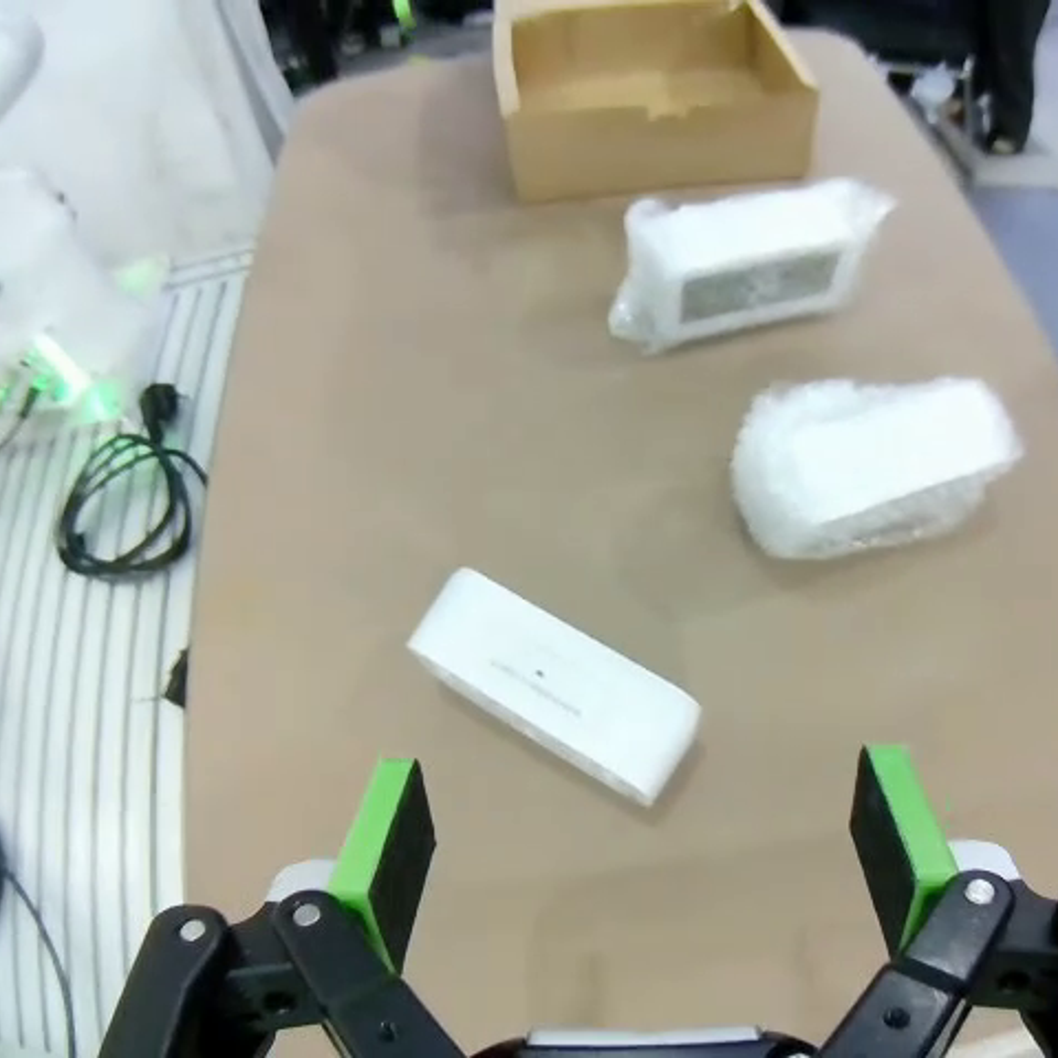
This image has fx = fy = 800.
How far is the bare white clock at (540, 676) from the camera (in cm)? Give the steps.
Physical span ~ 13.6 cm
Endpoints: (426, 610), (681, 759)
Apparent span = sqrt((681 - 426)**2 + (759 - 610)**2) = 295 px
Distance from the camera = focal length * physical span / apparent span = 800 * 13.6 / 295 = 36.9 cm
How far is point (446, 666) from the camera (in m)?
0.35
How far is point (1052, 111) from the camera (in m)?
2.20
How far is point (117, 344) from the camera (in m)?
0.69
